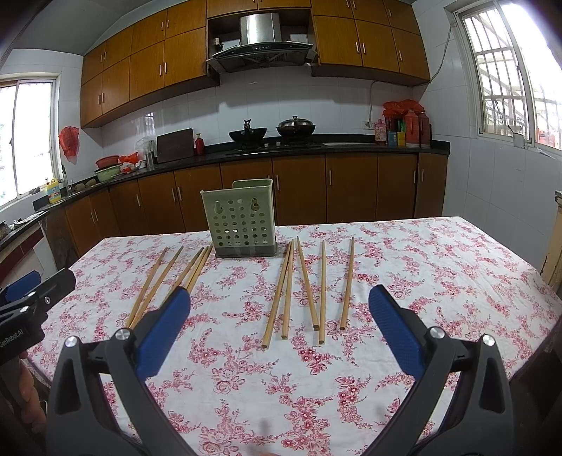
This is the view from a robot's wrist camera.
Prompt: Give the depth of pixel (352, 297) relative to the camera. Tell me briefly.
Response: 11.8in from the camera.

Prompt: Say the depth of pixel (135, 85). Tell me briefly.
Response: Close to 51.9in.

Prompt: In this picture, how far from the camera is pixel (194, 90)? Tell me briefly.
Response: The depth is 66.5in.

